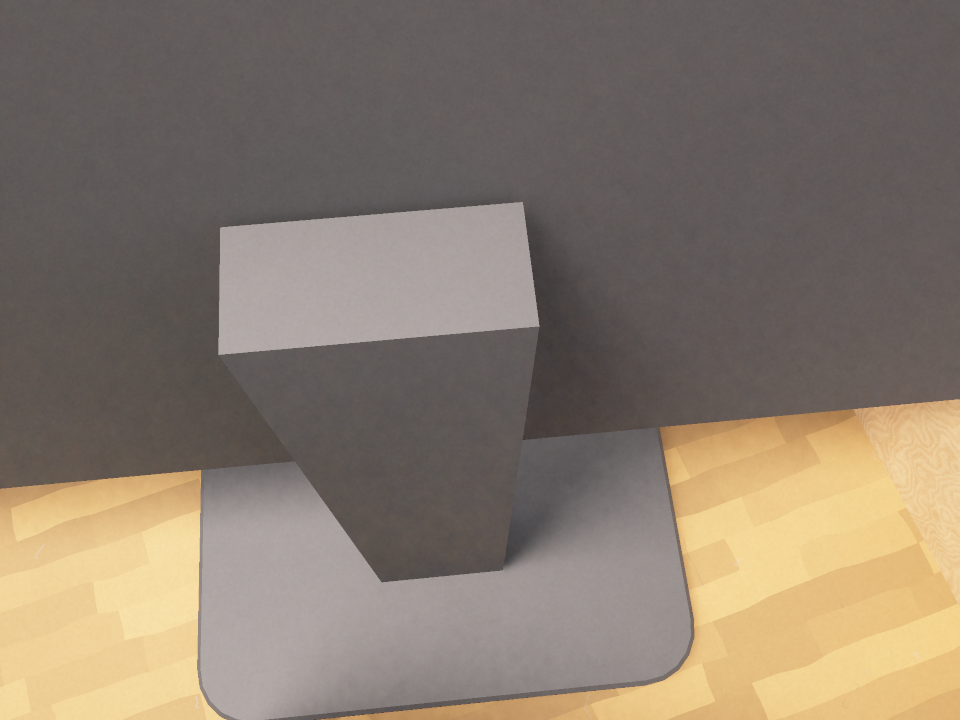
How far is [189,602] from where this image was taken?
0.409 metres

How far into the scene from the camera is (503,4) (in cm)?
12.0

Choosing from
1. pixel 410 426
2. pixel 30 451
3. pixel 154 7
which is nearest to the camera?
pixel 154 7

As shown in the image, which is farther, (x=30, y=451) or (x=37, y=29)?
(x=30, y=451)

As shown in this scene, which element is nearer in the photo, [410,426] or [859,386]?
[410,426]

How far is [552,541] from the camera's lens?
16.12 inches

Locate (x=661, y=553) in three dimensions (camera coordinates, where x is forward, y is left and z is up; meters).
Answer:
(0.407, -0.083, -0.088)

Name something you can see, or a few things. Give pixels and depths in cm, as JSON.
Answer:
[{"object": "monitor", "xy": [409, 305], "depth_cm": 15.6}]

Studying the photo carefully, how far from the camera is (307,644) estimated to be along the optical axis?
0.393 metres

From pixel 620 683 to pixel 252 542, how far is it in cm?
17.6

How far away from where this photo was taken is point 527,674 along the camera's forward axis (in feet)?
1.273

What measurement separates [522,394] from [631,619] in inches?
9.59

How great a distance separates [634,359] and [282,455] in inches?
4.90

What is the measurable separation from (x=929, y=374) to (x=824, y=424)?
160 millimetres

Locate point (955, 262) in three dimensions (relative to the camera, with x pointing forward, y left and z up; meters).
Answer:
(0.209, -0.111, 0.023)

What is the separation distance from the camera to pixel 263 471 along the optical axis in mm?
422

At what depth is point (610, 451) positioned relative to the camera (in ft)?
1.395

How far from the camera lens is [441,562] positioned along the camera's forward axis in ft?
1.210
